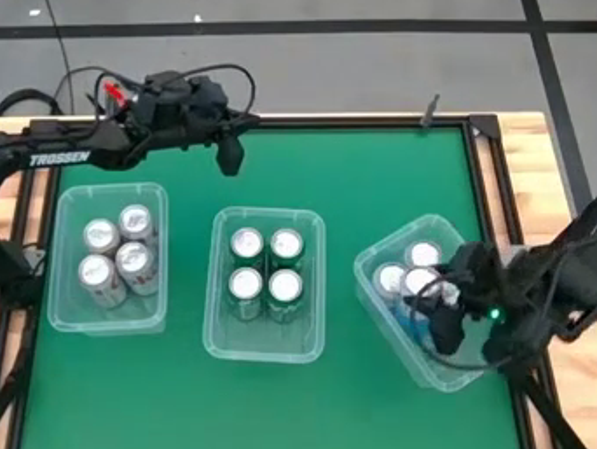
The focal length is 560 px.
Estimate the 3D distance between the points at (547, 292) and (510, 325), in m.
0.075
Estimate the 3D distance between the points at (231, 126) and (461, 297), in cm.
44.1
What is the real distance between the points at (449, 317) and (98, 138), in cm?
54.9
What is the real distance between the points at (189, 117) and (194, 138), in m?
0.035
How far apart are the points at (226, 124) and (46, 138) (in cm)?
28.6
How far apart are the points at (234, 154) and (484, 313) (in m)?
0.427
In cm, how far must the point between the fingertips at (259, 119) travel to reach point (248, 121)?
3.1
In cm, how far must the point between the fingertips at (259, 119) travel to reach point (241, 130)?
4.1
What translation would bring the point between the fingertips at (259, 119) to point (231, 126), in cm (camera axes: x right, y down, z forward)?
-4.6, 2.0, -5.8
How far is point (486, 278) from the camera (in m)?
0.728
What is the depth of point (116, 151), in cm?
81.6
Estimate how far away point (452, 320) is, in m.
0.728
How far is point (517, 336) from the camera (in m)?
0.643
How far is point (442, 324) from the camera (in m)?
0.722
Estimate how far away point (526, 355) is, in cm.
63.5
